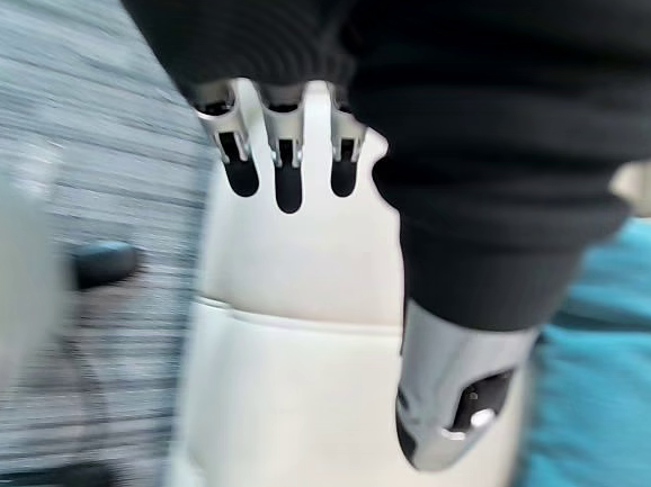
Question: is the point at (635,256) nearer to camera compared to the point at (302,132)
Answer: Nope

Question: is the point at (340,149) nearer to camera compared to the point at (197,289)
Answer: Yep

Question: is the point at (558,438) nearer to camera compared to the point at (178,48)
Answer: Nope

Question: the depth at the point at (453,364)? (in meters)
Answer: Roughly 0.068m.

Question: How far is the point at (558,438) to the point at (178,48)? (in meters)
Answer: Roughly 0.437m in a straight line.

